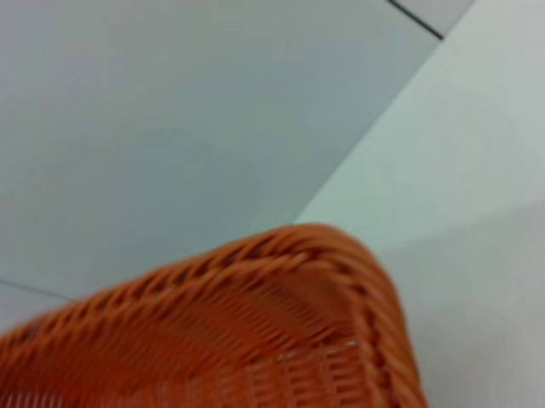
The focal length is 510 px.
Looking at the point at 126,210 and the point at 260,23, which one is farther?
the point at 126,210

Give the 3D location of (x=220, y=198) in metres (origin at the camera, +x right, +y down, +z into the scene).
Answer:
(-0.055, -0.006, 0.489)

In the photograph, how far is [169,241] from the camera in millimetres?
513

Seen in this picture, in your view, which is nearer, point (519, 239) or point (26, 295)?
point (519, 239)

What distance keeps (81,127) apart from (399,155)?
0.848ft

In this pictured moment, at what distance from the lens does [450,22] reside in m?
0.413

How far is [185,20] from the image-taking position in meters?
0.377

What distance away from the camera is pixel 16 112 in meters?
0.396

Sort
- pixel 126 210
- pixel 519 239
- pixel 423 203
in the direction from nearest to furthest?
pixel 519 239 → pixel 423 203 → pixel 126 210

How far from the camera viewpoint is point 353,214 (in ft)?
1.484

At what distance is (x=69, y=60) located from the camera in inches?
14.92

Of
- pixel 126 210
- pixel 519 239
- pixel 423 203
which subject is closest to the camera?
pixel 519 239

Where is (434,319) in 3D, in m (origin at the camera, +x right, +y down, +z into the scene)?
(0.104, 0.076, 0.344)

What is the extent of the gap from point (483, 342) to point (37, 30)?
35.8 cm

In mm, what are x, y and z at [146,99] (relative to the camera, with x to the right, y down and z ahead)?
(-104, -84, 410)

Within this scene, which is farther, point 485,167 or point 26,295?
point 26,295

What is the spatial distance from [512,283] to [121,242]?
348 millimetres

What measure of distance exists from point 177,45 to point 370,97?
16.8 centimetres

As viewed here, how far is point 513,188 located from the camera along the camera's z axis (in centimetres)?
32.8

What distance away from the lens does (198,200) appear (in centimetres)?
48.5

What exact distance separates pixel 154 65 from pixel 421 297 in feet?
0.854

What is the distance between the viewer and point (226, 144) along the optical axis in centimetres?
45.2

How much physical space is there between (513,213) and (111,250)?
359 millimetres
